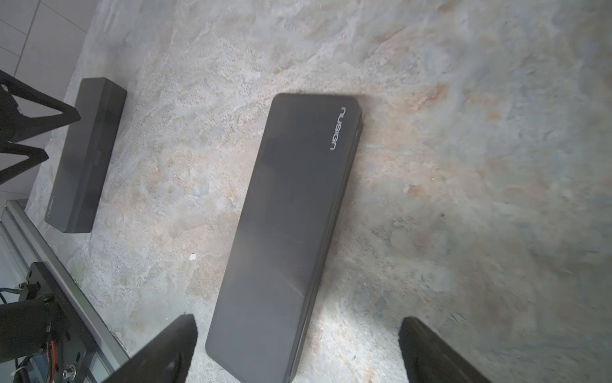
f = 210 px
1. gripper axis vs the black case at pixel [313, 125]: inside 3 centimeters? (yes/no)
No
2. How much approach distance remains between the fingertips and the black case at pixel [313, 125]?
About 10.3 centimeters, forward only.
